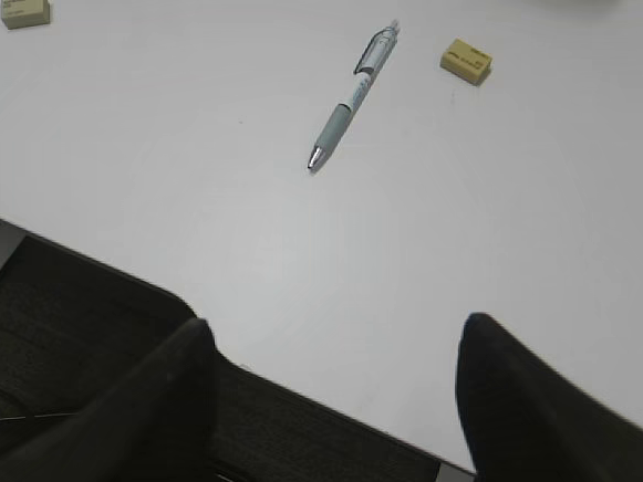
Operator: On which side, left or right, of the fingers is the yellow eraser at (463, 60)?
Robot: From what I can see, right.
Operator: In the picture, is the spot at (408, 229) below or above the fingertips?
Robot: In the picture, the spot at (408, 229) is above the fingertips.
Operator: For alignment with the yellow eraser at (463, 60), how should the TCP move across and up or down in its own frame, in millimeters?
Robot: Shift 94 mm to the right and 32 mm up.
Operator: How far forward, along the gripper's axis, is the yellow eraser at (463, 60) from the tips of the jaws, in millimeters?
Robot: I'd say 313 mm.
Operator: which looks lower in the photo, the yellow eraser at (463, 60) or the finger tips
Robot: The finger tips are lower in the photo.
